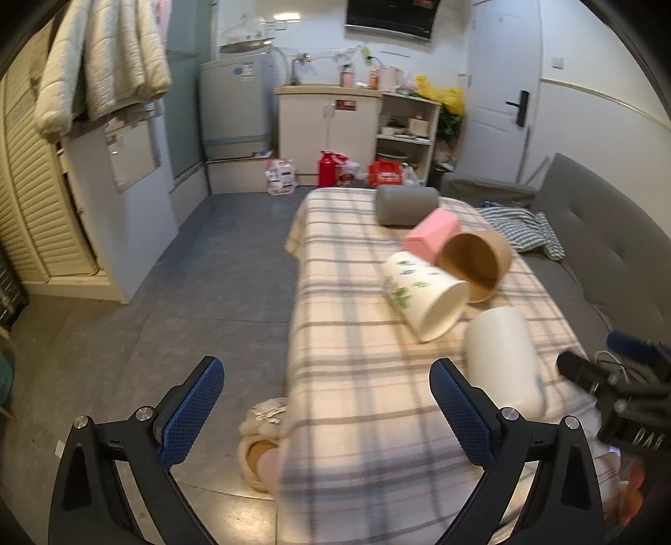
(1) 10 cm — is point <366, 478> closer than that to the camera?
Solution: no
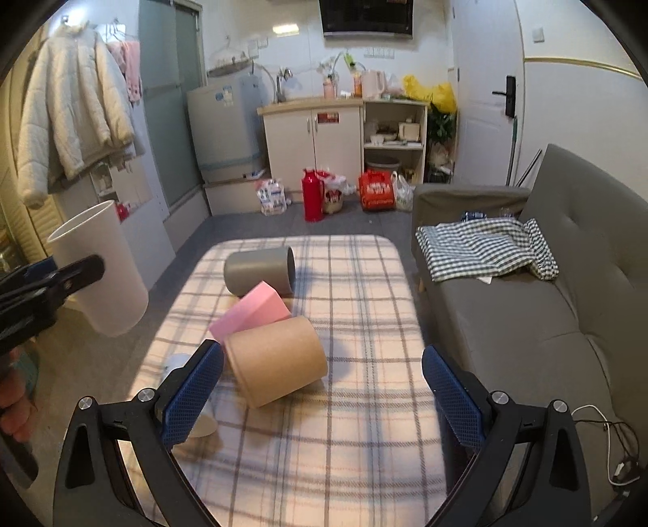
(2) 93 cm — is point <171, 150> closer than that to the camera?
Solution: no
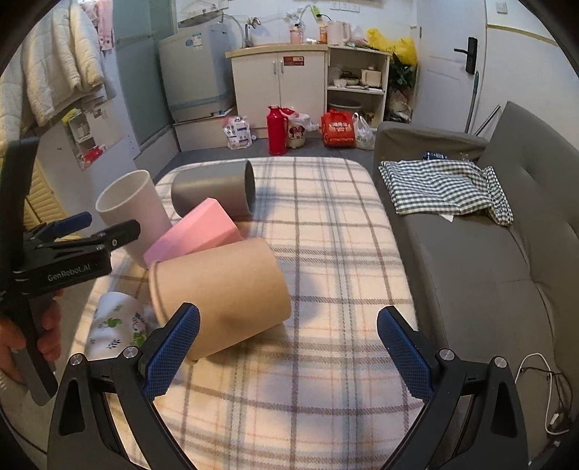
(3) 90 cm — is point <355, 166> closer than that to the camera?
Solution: yes
